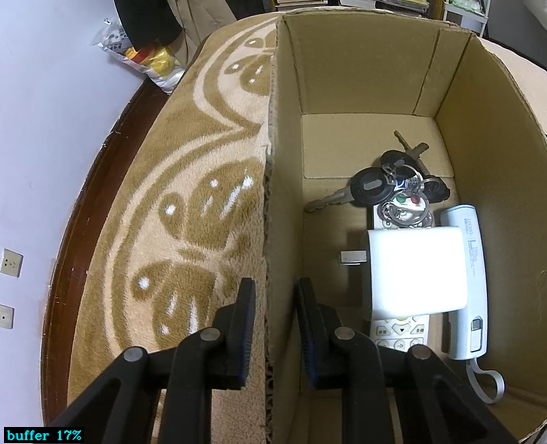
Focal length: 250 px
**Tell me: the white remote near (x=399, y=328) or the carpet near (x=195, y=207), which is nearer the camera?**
The white remote.

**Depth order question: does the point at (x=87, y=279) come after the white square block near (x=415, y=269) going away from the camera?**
Yes.

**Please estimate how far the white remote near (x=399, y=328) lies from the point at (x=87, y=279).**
32.0 cm.

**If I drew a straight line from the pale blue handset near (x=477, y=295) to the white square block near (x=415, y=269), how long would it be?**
6.2 cm.

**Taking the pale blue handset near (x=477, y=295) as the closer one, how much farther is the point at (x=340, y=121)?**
8.9 cm.

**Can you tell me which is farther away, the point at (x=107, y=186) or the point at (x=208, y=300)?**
The point at (x=107, y=186).

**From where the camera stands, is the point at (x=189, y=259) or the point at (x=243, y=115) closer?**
The point at (x=189, y=259).

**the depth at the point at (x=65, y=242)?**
75.8 cm.

